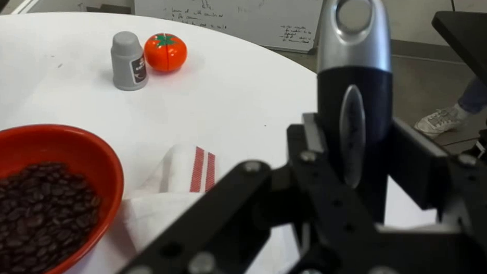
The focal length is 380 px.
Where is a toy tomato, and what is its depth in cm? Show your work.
Location: (166, 51)
Endpoints: (165, 33), (165, 71)
Apparent size = 71 - 33 = 38 px
Real size ≈ 5.6 cm
Depth = focal length * real size / apparent size = 380 * 5.6 / 38 = 56.0 cm
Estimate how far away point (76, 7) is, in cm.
178.5
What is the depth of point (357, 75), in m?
0.15
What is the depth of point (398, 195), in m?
0.45
